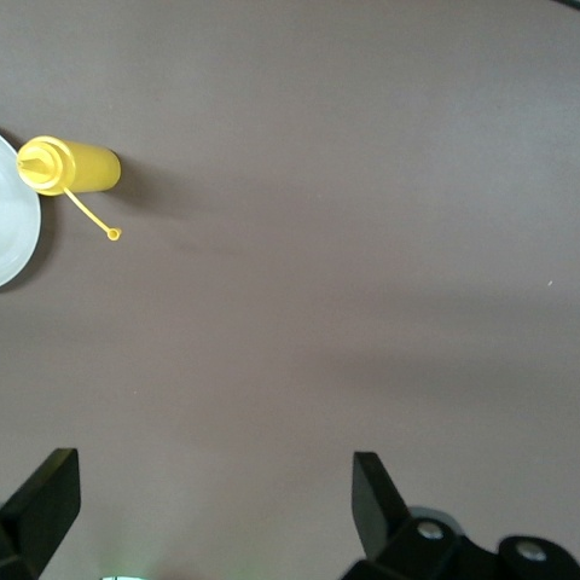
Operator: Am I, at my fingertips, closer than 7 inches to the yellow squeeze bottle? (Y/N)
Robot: N.
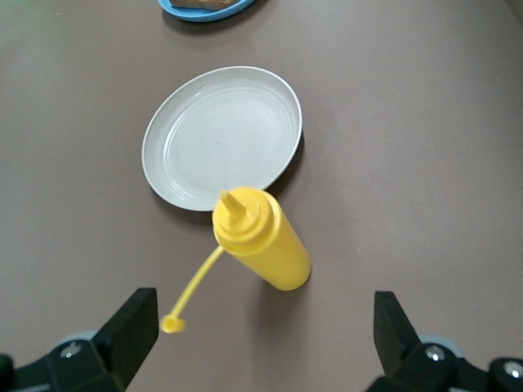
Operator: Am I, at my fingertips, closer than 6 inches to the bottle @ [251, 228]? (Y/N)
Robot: Y.
